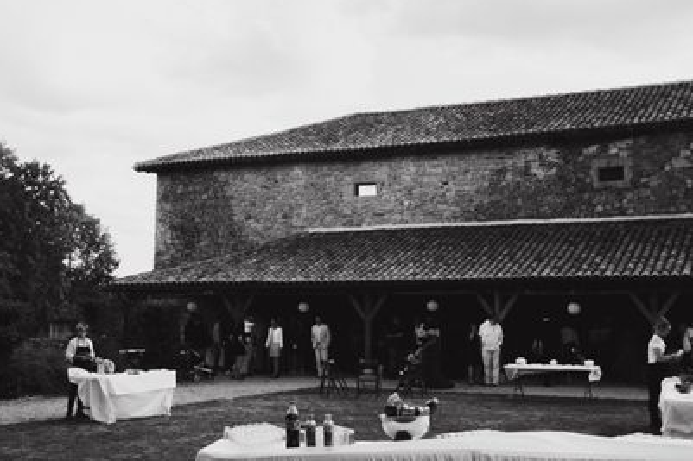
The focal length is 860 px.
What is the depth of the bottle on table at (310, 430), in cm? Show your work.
Edge pixels: (309, 413), (310, 447)
Actual size ≈ 22.6 cm
Apparent size = sqrt((310 - 309)^2 + (447 - 413)^2) = 34 px
Distance = focal length * actual size / apparent size = 860 * 22.6 / 34 = 571.6 cm
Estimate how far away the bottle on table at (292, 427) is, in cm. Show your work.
Edge pixels: (292, 402), (293, 448)
Actual size ≈ 31.0 cm
Apparent size = sqrt((293 - 292)^2 + (448 - 402)^2) = 46 px
Distance = focal length * actual size / apparent size = 860 * 31.0 / 46 = 579.6 cm
